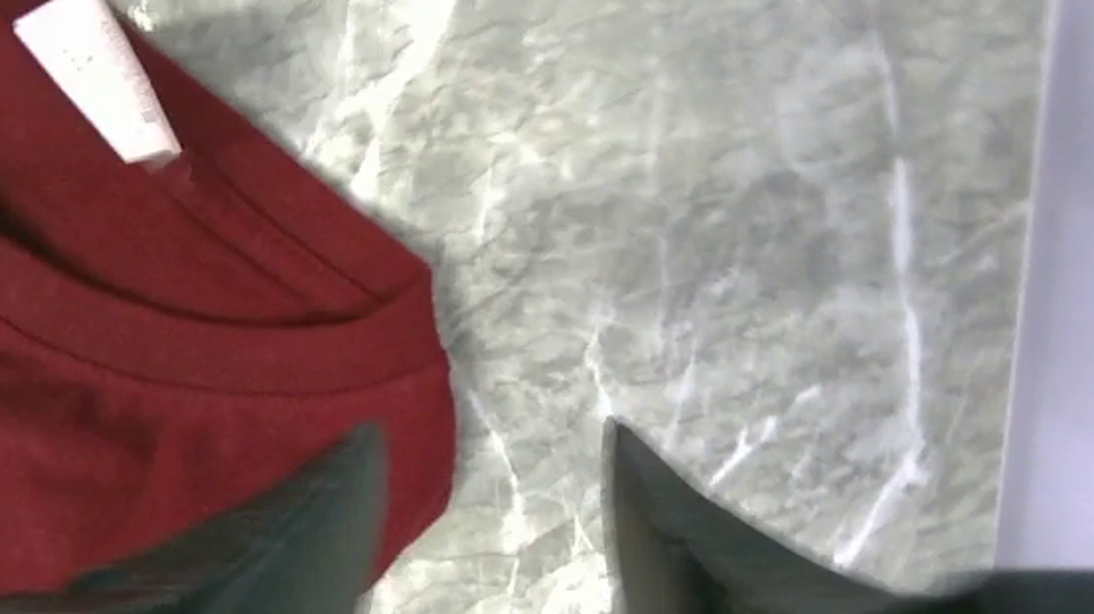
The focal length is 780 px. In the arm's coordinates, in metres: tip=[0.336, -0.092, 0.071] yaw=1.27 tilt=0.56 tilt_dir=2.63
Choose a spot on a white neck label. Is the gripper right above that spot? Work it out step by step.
White neck label: pixel (72, 34)
Going straight down, the gripper lands at: (472, 343)
Gap right in the picture ≈ -0.079 m
Gap up in the picture ≈ 0.075 m
Picture right, in the arm's axes = (cos(yaw), sin(yaw)) = (cos(1.27), sin(1.27)) = (0.296, 0.955)
Picture up, in the arm's axes = (-sin(yaw), cos(yaw)) = (-0.955, 0.296)
Move = gap right · picture right + gap up · picture up = -0.079 · (0.296, 0.955) + 0.075 · (-0.955, 0.296) = (-0.095, -0.053) m
New position = tip + move = (0.336, -0.092) + (-0.095, -0.053) = (0.241, -0.145) m
Distance to move = √((-0.095)² + (-0.053)²) = 0.109 m
Lined up (within 0.02 m)? 0.109 ≥ 0.02, so no
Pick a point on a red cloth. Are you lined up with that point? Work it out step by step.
Red cloth: pixel (115, 348)
Going straight down, the gripper lands at: (472, 343)
Gap right in the picture ≈ -0.085 m
Gap up in the picture ≈ 0.007 m
Picture right, in the arm's axes = (cos(yaw), sin(yaw)) = (cos(1.27), sin(1.27)) = (0.296, 0.955)
Picture up, in the arm's axes = (-sin(yaw), cos(yaw)) = (-0.955, 0.296)
Move = gap right · picture right + gap up · picture up = -0.085 · (0.296, 0.955) + 0.007 · (-0.955, 0.296) = (-0.032, -0.079) m
New position = tip + move = (0.336, -0.092) + (-0.032, -0.079) = (0.304, -0.171) m
Distance to move = √((-0.032)² + (-0.079)²) = 0.085 m
Lined up (within 0.02 m)? 0.085 ≥ 0.02, so no
